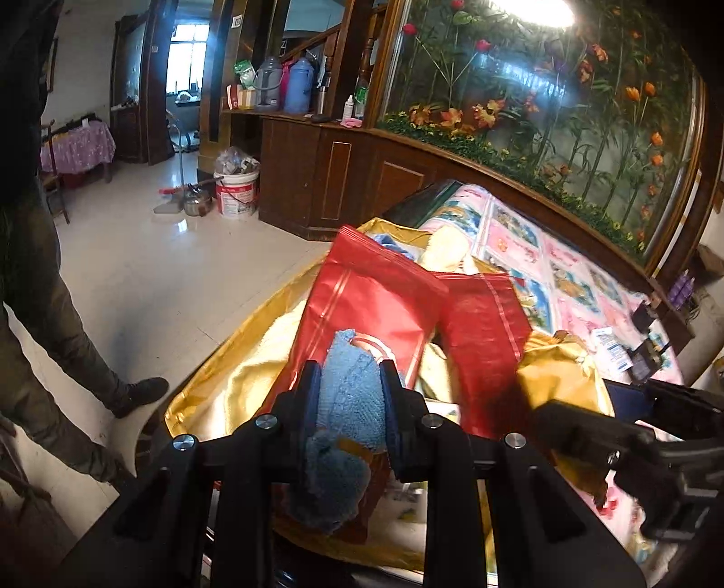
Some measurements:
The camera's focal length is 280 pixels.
Is there a blue cloth in view? Answer yes or no.
Yes
The spot at pixel (365, 210) or the spot at pixel (402, 315): which one is farther away from the camera?
spot at pixel (365, 210)
Can you estimate how far the spot at pixel (453, 249) is from the spot at pixel (430, 227) (centimeters)? Leave out the unit.
16.8
